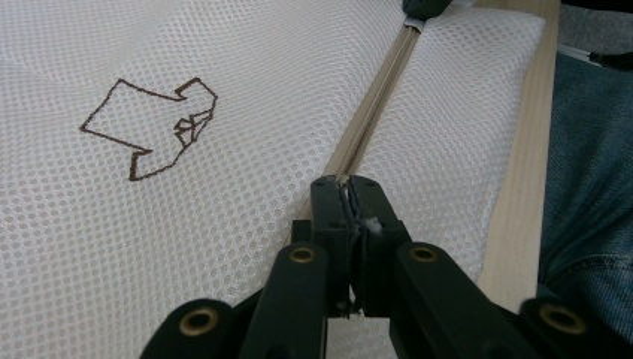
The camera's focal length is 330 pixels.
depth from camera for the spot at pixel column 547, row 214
0.236 meters.
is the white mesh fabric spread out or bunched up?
It's spread out mostly flat.
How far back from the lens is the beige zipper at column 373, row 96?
0.173 meters.
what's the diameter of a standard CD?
12 cm
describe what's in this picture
A black gripper is over a white mesh fabric item with a beige zipper and a brown shirt-shaped outline, with a light wood edge and blue denim at the right.
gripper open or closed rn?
The gripper is closed, or very nearly so.
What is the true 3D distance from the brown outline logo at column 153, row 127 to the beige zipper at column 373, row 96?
0.115 meters.
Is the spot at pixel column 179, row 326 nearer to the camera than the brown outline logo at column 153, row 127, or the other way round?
The spot at pixel column 179, row 326.
